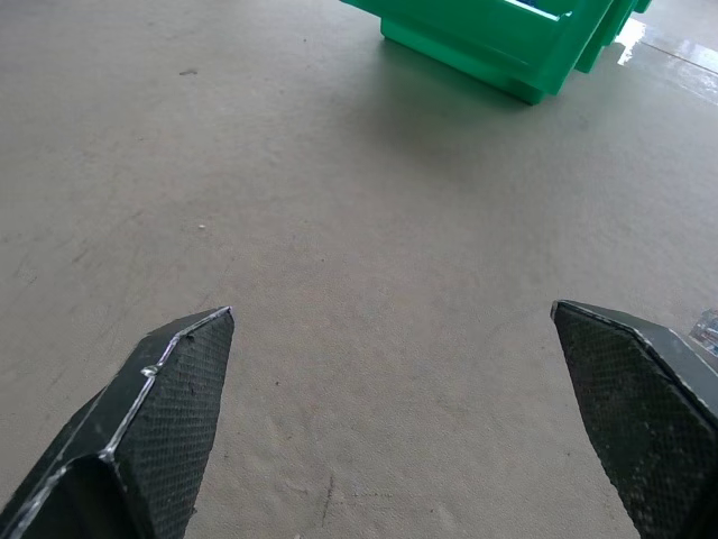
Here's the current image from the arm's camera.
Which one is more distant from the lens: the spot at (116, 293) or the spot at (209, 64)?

the spot at (209, 64)

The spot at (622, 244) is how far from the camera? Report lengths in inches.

6.6 inches

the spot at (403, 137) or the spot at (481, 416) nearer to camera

the spot at (481, 416)

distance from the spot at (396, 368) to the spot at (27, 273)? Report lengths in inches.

5.0 inches

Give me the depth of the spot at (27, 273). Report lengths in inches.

5.8 inches

